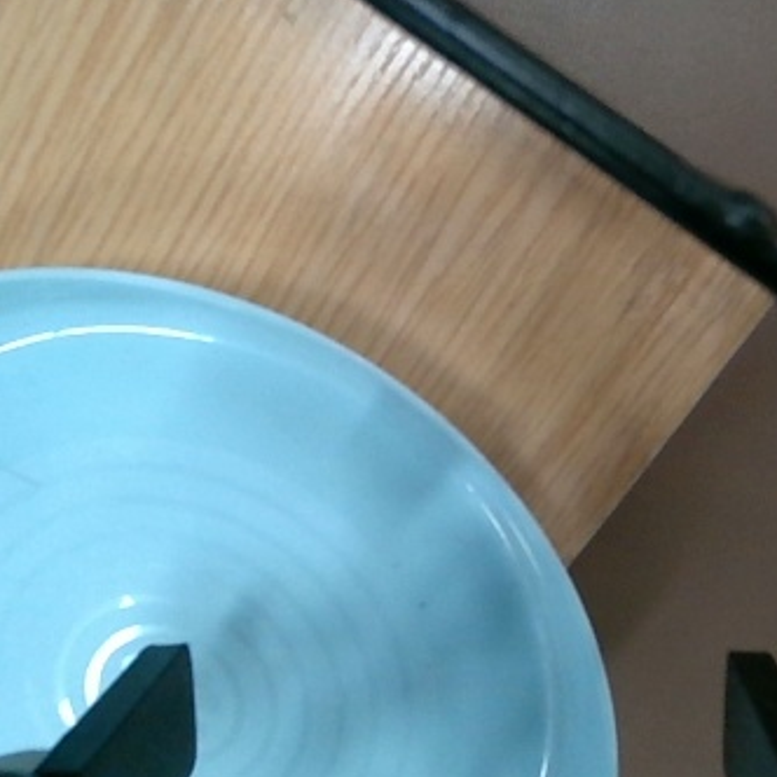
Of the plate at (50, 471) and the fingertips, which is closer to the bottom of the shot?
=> The fingertips are closer to the bottom edge than the plate at (50, 471).
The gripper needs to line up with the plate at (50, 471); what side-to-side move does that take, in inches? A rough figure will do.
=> It's 3 in left.
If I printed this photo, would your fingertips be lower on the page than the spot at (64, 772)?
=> No.
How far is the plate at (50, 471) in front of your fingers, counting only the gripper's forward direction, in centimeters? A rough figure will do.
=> 1 cm from the fingertips.
